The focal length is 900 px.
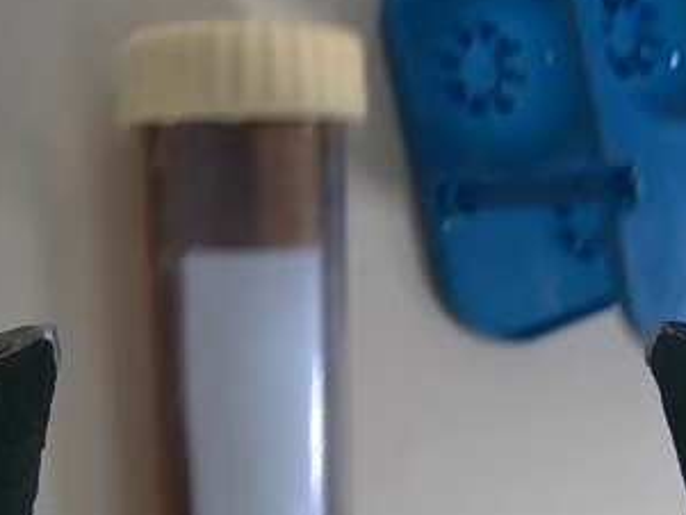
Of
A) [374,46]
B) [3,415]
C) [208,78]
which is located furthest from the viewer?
[374,46]

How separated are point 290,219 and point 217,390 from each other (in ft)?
0.08

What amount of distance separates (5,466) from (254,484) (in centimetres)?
4.2

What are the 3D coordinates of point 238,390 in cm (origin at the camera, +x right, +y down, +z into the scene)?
(-1.4, 1.8, 11.9)

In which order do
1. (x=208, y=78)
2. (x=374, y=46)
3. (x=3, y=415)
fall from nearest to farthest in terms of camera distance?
1. (x=3, y=415)
2. (x=208, y=78)
3. (x=374, y=46)

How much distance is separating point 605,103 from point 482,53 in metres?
0.04

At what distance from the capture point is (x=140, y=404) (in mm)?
137

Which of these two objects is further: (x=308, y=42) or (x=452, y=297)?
(x=452, y=297)

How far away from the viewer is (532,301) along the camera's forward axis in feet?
0.56

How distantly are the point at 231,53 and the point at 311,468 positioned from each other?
2.23 inches

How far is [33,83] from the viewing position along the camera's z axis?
0.412 ft

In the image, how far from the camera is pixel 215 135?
11.8 cm

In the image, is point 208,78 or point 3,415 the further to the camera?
point 208,78

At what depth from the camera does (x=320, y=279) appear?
0.12m

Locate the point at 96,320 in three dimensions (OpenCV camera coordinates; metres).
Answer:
(-0.037, 0.009, 0.133)

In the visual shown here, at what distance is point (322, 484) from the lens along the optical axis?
126 mm

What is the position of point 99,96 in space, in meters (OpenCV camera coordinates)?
(-0.036, -0.024, 0.131)

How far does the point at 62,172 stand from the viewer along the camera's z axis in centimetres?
12.9

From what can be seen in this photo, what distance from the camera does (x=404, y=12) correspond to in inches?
6.02

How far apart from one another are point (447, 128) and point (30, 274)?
7.3 centimetres

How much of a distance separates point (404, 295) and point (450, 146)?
2.7 centimetres

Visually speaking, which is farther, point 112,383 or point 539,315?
point 539,315

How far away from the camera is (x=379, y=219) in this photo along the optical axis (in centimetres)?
15.7
